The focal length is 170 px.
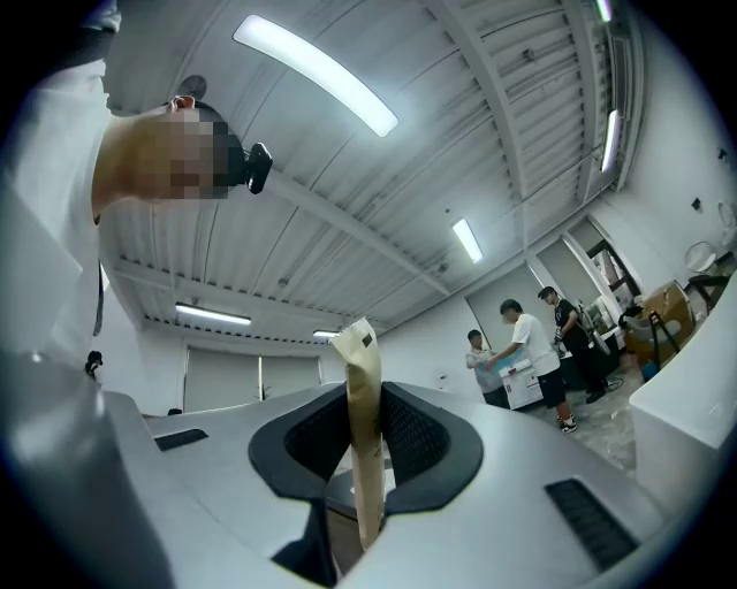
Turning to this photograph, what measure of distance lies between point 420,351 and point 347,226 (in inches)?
136.67

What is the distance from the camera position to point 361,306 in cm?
361.3

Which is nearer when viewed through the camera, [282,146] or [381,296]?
[282,146]

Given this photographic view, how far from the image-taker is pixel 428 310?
418.7 centimetres

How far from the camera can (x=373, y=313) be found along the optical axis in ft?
13.212

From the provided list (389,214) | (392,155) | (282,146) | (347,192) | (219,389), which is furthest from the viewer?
(219,389)

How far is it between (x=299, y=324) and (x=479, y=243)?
3985mm

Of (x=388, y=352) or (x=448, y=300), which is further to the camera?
(x=388, y=352)

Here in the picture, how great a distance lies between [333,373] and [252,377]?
7.210 ft

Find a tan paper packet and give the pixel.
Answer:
[362,443]

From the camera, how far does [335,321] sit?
355.1cm

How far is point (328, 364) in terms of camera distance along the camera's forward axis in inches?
192.33

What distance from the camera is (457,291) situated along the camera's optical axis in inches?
150.06

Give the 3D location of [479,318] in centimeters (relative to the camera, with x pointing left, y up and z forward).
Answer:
(-237.1, -47.2, 339.1)

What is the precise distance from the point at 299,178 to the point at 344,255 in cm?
114.0

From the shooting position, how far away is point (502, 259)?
3026mm

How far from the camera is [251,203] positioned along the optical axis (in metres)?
1.372

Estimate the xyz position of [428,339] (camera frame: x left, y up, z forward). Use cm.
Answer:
(-141.4, -105.2, 399.3)
